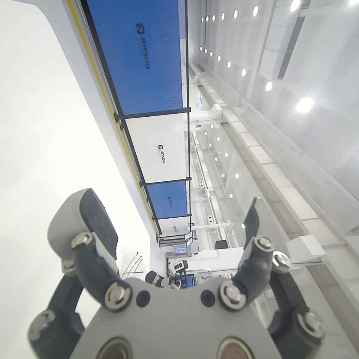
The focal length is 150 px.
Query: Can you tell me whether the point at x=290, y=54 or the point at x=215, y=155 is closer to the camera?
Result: Pretty sure it's the point at x=290, y=54.
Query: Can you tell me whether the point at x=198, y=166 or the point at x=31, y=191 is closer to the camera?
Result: Pretty sure it's the point at x=31, y=191.
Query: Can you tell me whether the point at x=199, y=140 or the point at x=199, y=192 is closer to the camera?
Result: Pretty sure it's the point at x=199, y=192.
